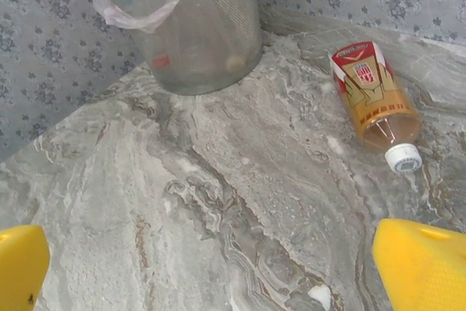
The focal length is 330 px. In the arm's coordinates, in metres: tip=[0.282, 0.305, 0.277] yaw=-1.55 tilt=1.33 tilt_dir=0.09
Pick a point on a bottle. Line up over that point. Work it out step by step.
Bottle: at (382, 113)
Going straight down, the gripper lands: below the picture
Offset right in the picture ~ 0.141 m
Offset up in the picture ~ 0.219 m
Picture right, in the arm's axes = (cos(yaw), sin(yaw)) = (cos(-1.55), sin(-1.55)) = (0.021, -1.000)
Picture up, in the arm's axes = (-sin(yaw), cos(yaw)) = (1.000, 0.021)
Move = offset right * picture right + offset up * picture up = 0.141 * (0.021, -1.000) + 0.219 * (1.000, 0.021) = (0.222, -0.136) m
Target = tip + move = (0.282, 0.305) + (0.222, -0.136) = (0.504, 0.169) m
Length of the move = sqrt(0.222**2 + (-0.136)**2) = 0.260 m
Lined up already (within 0.02 m)? 0.260 >= 0.02, so no
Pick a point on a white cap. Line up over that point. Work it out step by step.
White cap: at (404, 158)
Going straight down, the gripper lands: below the picture
Offset right in the picture ~ 0.144 m
Offset up in the picture ~ 0.172 m
Picture right, in the arm's axes = (cos(yaw), sin(yaw)) = (cos(-1.55), sin(-1.55)) = (0.021, -1.000)
Picture up, in the arm's axes = (-sin(yaw), cos(yaw)) = (1.000, 0.021)
Move = offset right * picture right + offset up * picture up = 0.144 * (0.021, -1.000) + 0.172 * (1.000, 0.021) = (0.175, -0.140) m
Target = tip + move = (0.282, 0.305) + (0.175, -0.140) = (0.457, 0.165) m
Length of the move = sqrt(0.175**2 + (-0.140)**2) = 0.224 m
Lined up already (within 0.02 m)? 0.224 >= 0.02, so no
